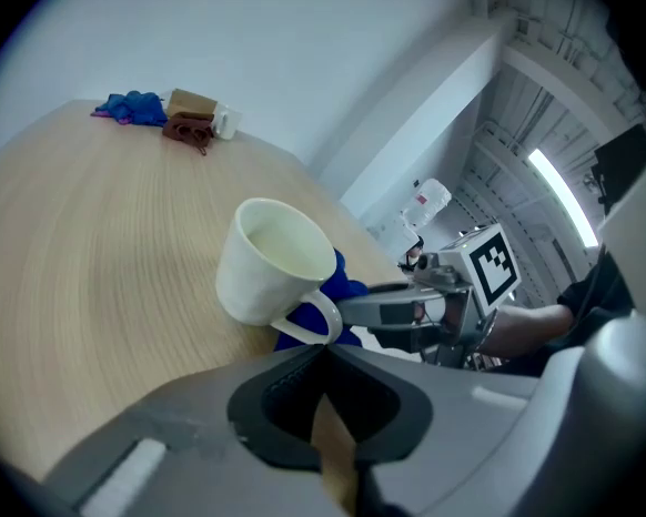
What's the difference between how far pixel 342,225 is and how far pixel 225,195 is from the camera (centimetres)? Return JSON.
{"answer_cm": 25.7}

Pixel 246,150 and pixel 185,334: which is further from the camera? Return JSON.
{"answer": "pixel 246,150"}

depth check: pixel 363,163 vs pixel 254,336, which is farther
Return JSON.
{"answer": "pixel 363,163"}

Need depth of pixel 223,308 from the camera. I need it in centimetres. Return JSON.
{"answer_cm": 14.1}

